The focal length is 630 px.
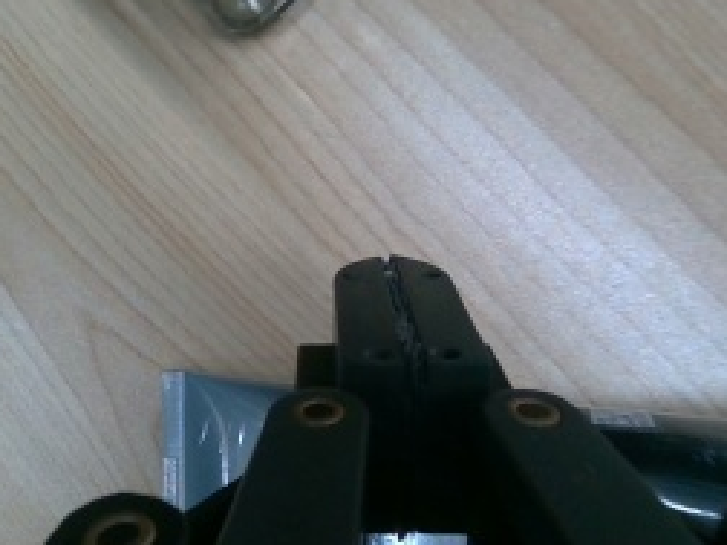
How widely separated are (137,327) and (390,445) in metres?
0.095

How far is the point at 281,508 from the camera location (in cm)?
5.5

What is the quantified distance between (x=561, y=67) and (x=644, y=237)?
43 mm

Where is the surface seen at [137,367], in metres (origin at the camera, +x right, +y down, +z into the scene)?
(-0.055, 0.023, 0.150)

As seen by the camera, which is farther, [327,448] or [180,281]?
[180,281]

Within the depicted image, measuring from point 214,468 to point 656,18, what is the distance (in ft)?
0.458

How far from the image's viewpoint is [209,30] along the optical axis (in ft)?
0.508

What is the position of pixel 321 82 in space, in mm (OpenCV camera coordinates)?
(-10, -46, 151)

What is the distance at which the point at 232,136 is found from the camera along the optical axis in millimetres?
152

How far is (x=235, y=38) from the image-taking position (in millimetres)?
154

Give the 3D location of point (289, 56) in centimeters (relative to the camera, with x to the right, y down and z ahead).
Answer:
(-1.8, -5.3, 15.2)

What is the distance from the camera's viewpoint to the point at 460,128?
14.7 centimetres

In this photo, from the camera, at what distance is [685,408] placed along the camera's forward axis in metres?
0.138

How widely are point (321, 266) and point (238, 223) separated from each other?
0.023 meters

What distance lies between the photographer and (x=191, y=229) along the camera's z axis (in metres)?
0.151

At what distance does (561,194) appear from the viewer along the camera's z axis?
0.144m

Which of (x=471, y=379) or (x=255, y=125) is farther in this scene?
(x=255, y=125)

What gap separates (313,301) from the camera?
5.80 inches

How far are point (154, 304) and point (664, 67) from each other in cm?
13.1

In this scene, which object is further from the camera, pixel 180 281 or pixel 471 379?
pixel 180 281

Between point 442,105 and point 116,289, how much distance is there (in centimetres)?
9.0
